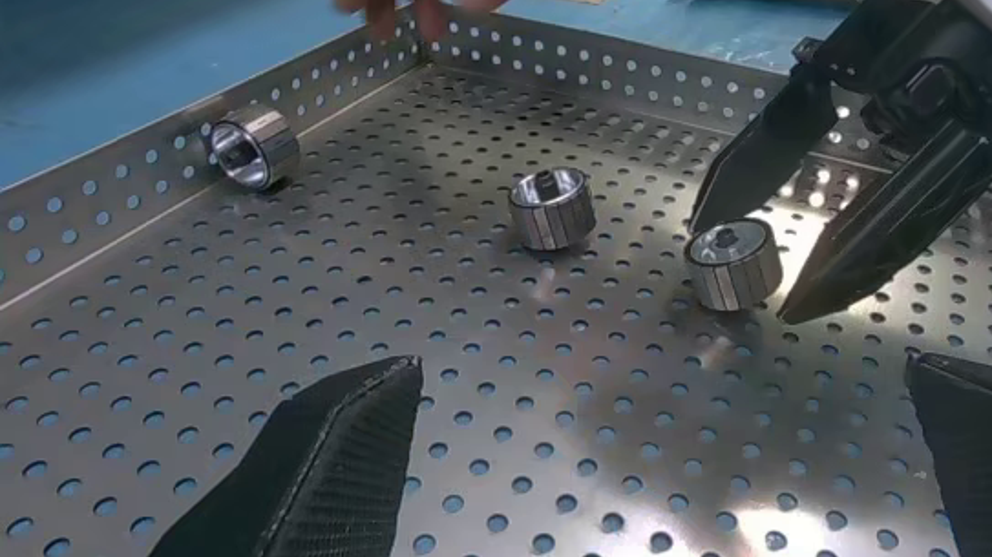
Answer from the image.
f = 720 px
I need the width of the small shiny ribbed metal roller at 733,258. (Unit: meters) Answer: 0.033 m
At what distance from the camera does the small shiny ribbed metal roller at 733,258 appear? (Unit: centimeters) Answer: 26.2 cm
